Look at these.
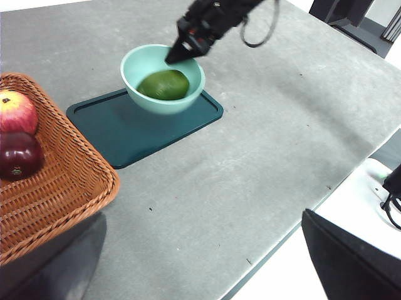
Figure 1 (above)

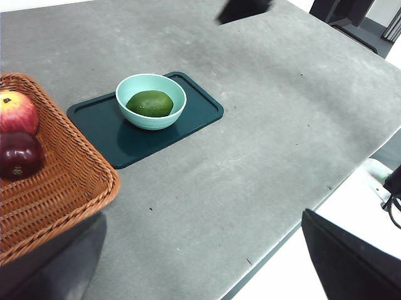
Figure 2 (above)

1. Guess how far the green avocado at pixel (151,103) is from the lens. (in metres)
The green avocado at pixel (151,103) sits 0.499 metres from the camera.
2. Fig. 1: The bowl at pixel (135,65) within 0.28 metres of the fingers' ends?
no
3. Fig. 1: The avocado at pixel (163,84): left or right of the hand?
The avocado at pixel (163,84) lies to the gripper's left.
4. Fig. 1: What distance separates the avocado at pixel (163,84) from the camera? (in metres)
The z-distance from the camera to the avocado at pixel (163,84) is 0.500 metres.
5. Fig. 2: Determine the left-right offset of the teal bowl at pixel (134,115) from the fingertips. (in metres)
The off-center distance of the teal bowl at pixel (134,115) from the gripper centerline is 0.119 metres left.
